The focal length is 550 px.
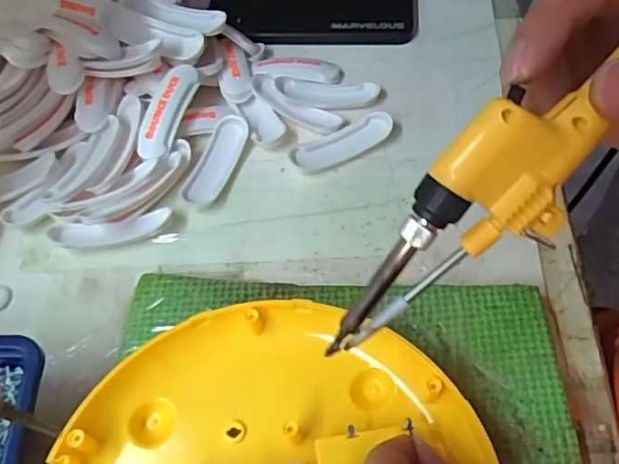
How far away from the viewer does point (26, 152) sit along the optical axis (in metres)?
0.357

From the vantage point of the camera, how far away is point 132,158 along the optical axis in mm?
353

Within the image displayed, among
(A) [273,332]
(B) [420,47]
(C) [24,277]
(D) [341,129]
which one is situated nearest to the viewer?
(A) [273,332]

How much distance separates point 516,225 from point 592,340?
0.136 meters

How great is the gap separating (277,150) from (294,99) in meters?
0.042

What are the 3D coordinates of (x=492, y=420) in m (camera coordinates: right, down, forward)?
(0.085, 0.087, 0.251)

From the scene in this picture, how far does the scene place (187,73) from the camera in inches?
14.27

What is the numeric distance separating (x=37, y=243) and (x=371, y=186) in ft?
0.677

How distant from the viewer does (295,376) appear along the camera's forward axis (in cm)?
25.6

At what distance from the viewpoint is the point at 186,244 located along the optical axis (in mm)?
333

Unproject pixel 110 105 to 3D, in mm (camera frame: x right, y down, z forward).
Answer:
(-130, -83, 365)

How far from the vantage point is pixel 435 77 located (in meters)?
0.392

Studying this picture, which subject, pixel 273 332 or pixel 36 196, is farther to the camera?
pixel 36 196

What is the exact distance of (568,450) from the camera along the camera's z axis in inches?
9.48

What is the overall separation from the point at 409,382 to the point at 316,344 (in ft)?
0.150

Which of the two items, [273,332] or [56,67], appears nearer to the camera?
[273,332]

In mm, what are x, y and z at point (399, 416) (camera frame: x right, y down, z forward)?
(40, 83, 246)

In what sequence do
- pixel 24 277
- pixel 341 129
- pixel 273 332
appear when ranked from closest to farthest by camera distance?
pixel 273 332, pixel 24 277, pixel 341 129

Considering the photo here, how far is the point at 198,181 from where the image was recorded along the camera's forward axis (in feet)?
1.128

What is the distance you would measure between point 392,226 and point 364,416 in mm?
120

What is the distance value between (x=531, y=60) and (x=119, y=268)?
0.251m

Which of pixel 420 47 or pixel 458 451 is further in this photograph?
pixel 420 47

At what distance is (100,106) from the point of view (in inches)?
14.26
